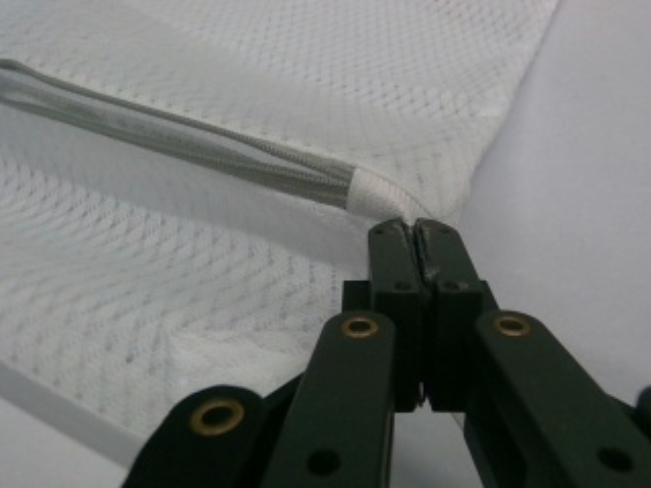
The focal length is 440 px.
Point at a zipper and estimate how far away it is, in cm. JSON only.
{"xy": [304, 175], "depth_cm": 15.2}
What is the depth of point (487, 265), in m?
0.159
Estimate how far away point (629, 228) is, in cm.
16.8
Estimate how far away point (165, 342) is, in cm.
12.4
